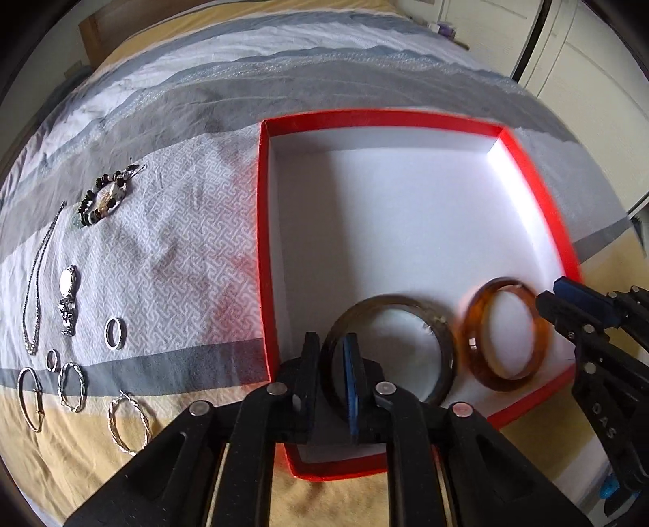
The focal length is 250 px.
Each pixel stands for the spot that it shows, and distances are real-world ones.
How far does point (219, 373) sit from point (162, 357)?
0.122 ft

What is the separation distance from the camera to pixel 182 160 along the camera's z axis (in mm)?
169

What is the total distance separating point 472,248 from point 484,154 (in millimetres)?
110

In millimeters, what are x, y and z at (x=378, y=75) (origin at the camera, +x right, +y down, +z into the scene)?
(65, -266, 249)

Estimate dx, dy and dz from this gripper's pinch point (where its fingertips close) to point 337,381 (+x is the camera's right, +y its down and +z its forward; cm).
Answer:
(0.4, 1.9, -1.2)

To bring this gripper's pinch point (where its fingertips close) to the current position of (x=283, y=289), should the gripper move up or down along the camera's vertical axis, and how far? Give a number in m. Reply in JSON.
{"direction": "up", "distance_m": 0.028}

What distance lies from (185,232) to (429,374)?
6.84 inches

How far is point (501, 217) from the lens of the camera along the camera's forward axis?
0.167 meters

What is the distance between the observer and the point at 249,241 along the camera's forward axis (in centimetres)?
14.5

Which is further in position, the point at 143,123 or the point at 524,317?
the point at 143,123

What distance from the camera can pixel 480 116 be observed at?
0.746ft

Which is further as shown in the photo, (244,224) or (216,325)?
(244,224)

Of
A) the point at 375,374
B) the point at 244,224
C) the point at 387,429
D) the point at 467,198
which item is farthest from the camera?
the point at 467,198

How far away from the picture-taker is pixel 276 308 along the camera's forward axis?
11.4cm

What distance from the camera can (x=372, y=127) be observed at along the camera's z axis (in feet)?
0.525

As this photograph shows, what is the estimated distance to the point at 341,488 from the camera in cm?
9.3

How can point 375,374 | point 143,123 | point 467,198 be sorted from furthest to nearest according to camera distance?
1. point 143,123
2. point 467,198
3. point 375,374

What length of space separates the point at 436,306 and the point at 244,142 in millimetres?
191

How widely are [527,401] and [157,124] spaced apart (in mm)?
419

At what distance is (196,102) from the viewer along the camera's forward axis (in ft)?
0.686

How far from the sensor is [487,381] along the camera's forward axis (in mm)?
117

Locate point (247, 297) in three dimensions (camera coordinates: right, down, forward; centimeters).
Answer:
(-4.5, 1.2, 13.2)

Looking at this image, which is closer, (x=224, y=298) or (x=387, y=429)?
(x=387, y=429)

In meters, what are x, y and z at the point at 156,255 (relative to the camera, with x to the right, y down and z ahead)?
(-0.114, -0.013, 0.136)

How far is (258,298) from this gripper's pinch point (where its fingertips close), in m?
0.044

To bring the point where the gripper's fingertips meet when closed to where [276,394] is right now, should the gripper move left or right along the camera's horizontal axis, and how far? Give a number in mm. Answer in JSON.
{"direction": "left", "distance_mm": 17}

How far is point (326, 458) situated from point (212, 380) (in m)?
0.069
